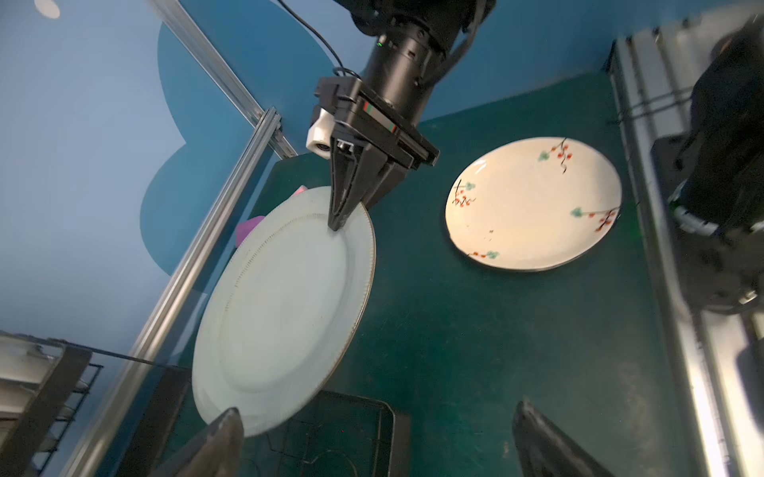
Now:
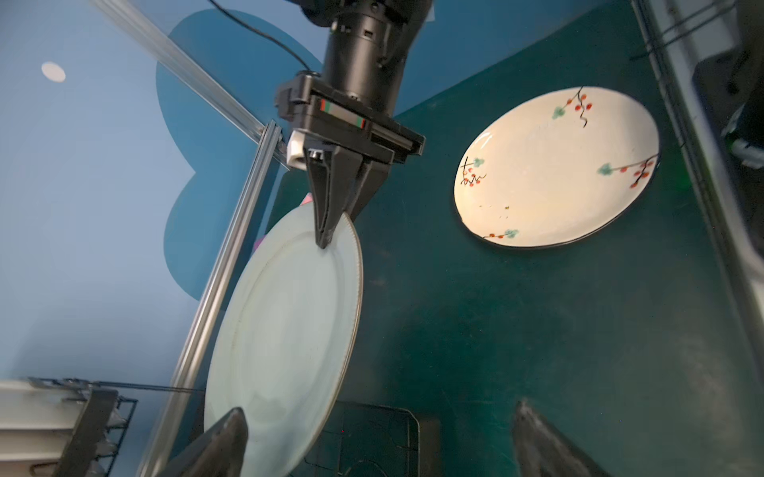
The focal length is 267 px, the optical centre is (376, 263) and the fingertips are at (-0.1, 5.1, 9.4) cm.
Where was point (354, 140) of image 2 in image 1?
[384, 141]
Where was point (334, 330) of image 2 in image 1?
[340, 305]
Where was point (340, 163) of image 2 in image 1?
[368, 158]
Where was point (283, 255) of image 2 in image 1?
[289, 231]
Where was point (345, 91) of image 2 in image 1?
[383, 97]
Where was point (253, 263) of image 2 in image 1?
[253, 235]
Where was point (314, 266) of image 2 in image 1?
[322, 245]
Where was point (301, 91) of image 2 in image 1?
[349, 90]
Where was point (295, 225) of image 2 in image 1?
[304, 206]
